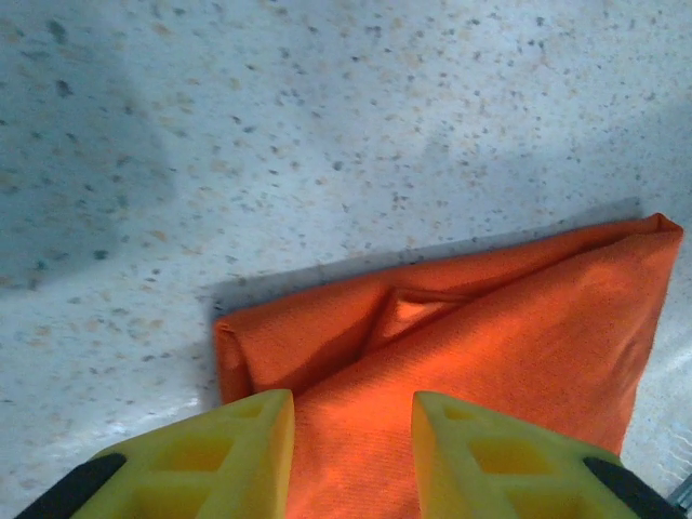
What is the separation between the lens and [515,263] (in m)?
0.187

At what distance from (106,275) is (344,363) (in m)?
0.080

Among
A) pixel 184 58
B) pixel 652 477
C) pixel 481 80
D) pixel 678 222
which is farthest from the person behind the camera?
pixel 652 477

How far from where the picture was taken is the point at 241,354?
0.127 m

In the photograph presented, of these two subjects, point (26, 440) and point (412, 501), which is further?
point (412, 501)

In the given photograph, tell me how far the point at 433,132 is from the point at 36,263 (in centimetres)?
13.0

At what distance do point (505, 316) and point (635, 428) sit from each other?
0.279m

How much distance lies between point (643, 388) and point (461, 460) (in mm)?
367

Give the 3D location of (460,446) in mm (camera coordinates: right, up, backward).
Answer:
(18, -30, -66)

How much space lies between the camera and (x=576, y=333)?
212mm

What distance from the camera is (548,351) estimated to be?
0.202 metres

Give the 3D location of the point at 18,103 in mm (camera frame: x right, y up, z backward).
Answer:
(-72, 34, -92)

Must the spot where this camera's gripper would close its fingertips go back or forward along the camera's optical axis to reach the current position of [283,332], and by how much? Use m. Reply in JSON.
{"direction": "forward", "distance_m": 0.038}

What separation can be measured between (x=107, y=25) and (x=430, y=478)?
119 millimetres

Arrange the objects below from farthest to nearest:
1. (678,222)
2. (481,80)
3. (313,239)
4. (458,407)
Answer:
(678,222)
(481,80)
(313,239)
(458,407)

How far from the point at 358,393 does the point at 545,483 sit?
0.089m

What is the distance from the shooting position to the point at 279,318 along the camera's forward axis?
130 millimetres

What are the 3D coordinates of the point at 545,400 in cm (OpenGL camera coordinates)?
(10.0, -7.1, -21.0)

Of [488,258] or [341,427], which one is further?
[488,258]

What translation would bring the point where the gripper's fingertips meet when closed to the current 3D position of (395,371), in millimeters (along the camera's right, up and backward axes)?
(16, -5, -55)

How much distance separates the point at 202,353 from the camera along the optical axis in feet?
0.428

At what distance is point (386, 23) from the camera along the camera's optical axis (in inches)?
5.28

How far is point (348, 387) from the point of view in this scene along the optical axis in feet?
0.458

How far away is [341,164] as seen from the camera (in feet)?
0.457

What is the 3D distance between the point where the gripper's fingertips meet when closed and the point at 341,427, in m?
0.053

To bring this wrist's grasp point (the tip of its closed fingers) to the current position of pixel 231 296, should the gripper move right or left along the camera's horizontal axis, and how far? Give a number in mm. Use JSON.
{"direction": "left", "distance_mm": 37}

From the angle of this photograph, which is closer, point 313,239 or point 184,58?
point 184,58
